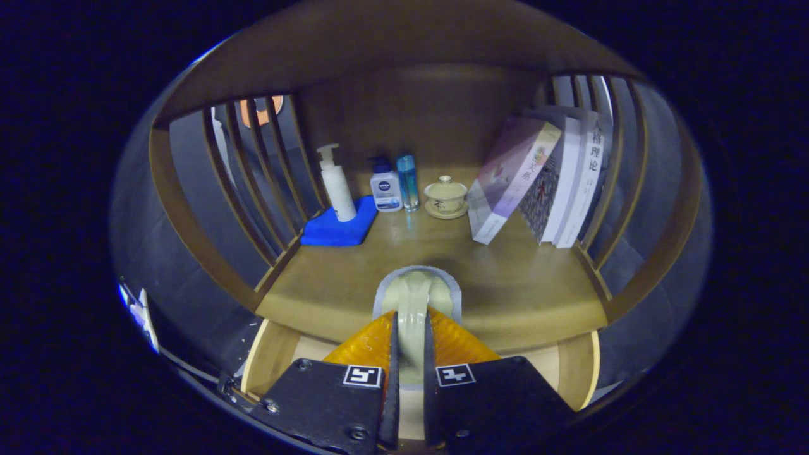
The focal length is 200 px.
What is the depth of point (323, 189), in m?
0.47
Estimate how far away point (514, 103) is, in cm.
28.0
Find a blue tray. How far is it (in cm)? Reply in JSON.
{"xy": [335, 232], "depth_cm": 36.3}
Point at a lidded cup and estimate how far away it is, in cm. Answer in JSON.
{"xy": [446, 196], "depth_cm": 35.9}
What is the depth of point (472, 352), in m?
0.08
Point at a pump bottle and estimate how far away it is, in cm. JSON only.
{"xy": [335, 186], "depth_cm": 36.8}
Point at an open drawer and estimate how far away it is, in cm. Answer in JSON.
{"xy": [275, 354], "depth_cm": 21.8}
